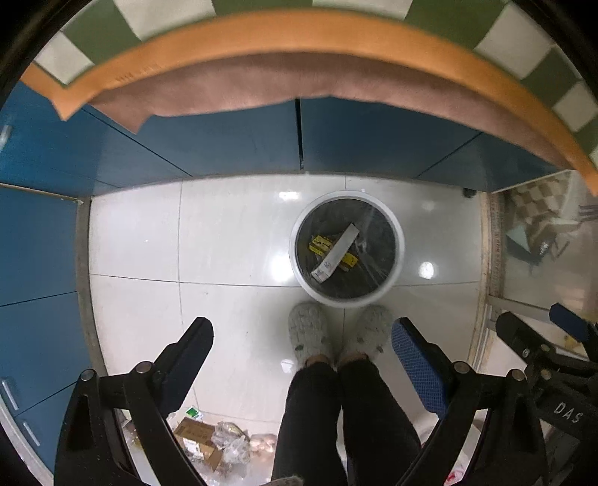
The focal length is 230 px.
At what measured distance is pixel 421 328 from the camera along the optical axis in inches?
29.13

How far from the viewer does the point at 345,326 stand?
733mm

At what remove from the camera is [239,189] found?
733mm

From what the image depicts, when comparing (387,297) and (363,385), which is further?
(387,297)

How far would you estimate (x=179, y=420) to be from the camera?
0.758m

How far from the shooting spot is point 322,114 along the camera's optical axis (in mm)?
312

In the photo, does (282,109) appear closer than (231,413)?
Yes

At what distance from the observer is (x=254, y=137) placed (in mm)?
396

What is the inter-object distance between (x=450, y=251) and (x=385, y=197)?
0.328m

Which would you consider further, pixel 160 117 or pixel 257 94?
pixel 160 117

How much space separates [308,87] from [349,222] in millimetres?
429

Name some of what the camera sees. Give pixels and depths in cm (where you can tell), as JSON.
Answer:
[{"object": "orange-edged bench", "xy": [299, 33]}, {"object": "blue cabinet fronts", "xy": [232, 146], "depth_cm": 43.8}]

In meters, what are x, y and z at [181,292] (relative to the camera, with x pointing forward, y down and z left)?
(0.747, 0.141, 0.437)

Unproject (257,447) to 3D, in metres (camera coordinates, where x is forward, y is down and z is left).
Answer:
(0.702, 0.824, 0.189)

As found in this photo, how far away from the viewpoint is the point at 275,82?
0.190m

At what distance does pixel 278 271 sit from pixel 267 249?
7.9 cm

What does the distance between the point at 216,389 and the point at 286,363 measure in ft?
1.062

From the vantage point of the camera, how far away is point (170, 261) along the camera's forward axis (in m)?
0.746
